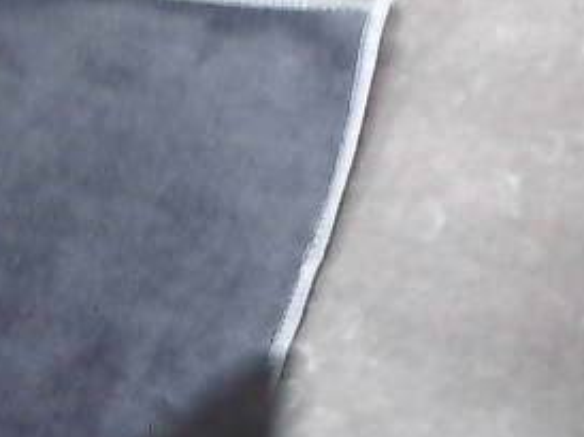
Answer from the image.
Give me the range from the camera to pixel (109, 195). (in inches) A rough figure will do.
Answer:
Close to 15 inches.
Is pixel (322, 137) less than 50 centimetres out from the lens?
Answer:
Yes
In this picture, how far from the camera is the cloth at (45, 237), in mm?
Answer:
I'd estimate 383 millimetres.
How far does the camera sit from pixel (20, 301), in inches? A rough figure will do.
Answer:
I'd say 15 inches.
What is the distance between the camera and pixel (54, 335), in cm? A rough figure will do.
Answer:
The depth is 36 centimetres.
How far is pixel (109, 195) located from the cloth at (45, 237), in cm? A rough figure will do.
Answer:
approx 3 centimetres
